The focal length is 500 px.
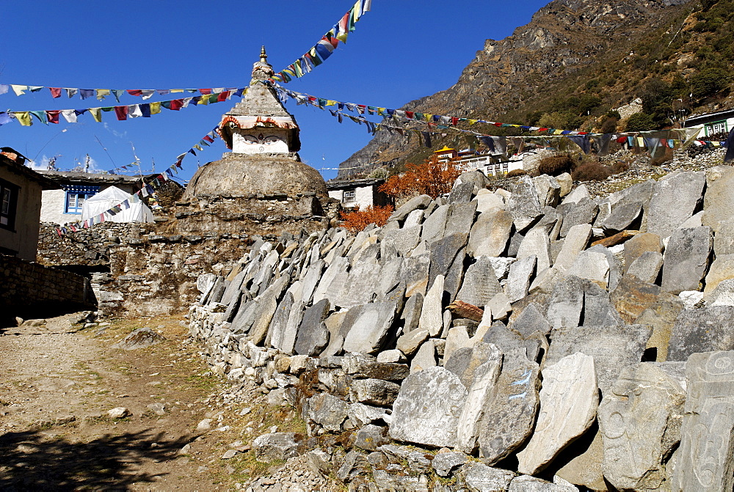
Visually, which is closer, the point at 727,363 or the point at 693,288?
the point at 727,363

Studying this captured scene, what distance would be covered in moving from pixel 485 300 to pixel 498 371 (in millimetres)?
1254

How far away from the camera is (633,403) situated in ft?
8.89

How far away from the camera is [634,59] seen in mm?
57906

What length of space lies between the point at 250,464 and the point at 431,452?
6.54ft

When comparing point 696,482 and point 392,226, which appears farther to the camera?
point 392,226

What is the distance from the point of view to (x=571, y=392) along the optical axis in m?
3.01

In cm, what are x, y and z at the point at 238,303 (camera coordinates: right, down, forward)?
(-218, 98, 844)

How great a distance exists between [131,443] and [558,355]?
14.6 feet

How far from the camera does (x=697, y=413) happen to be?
8.23 feet

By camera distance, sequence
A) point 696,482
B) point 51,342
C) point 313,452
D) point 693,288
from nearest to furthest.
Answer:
1. point 696,482
2. point 693,288
3. point 313,452
4. point 51,342

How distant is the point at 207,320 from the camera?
29.9 feet

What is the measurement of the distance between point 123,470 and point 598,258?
15.3 ft

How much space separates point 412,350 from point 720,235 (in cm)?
258

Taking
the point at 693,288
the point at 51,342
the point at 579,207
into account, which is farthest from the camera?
the point at 51,342

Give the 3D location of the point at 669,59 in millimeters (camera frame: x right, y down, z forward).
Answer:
(30992, -19159, 51031)

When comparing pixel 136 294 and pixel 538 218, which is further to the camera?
pixel 136 294

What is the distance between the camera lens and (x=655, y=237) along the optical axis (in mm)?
4168

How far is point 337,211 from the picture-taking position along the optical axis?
15898 mm

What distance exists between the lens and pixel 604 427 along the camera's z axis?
278cm

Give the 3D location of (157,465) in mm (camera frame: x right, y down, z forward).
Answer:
(-2005, 2100, 4770)

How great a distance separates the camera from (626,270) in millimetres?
4113

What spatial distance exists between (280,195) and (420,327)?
434 inches
